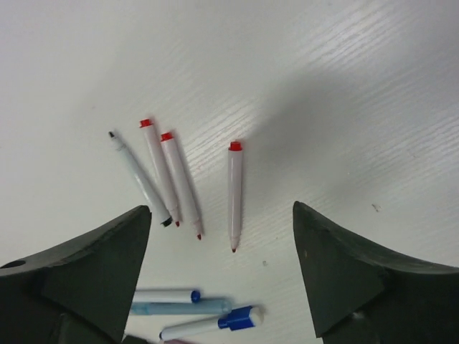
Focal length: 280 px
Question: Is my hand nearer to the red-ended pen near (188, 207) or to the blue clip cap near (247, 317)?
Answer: The red-ended pen

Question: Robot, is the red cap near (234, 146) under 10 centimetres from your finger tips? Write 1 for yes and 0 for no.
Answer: 1

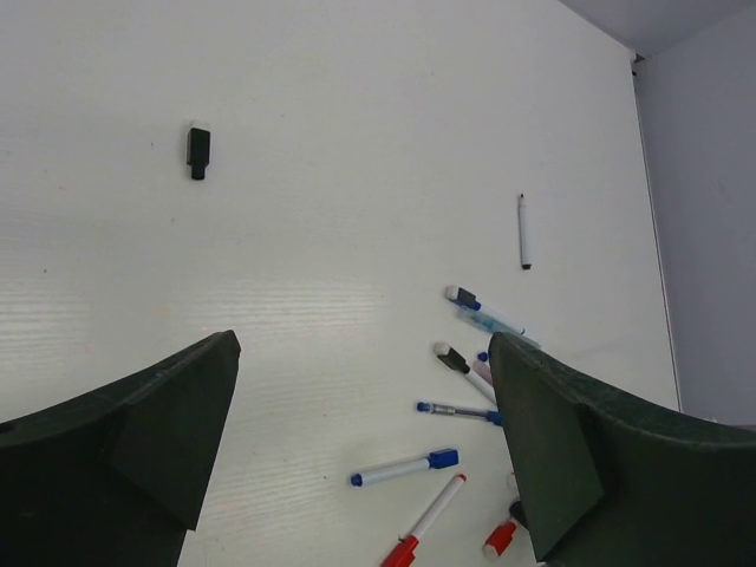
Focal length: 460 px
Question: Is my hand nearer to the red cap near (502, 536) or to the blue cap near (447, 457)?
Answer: The blue cap

